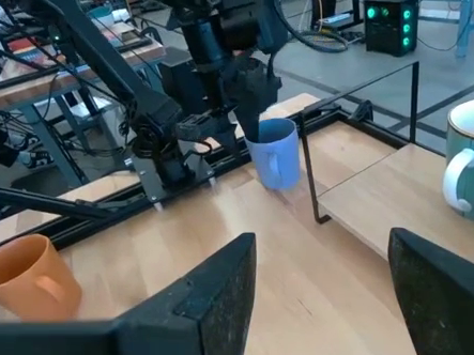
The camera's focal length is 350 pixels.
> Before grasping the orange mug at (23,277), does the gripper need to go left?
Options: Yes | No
Yes
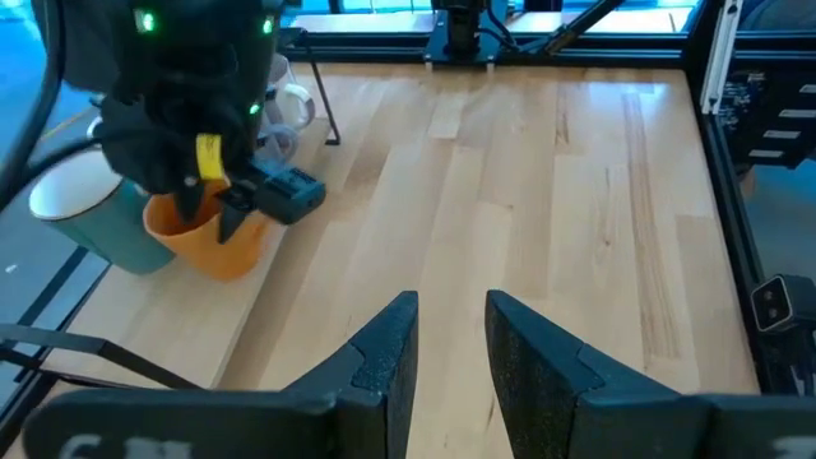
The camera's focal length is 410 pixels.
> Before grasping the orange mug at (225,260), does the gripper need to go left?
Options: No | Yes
Yes
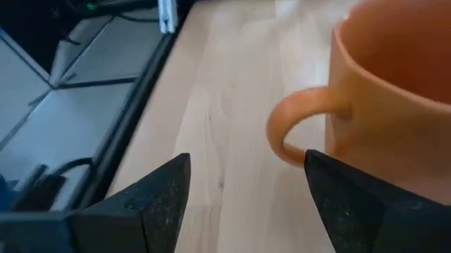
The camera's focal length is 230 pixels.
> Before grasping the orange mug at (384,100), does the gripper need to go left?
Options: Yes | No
No
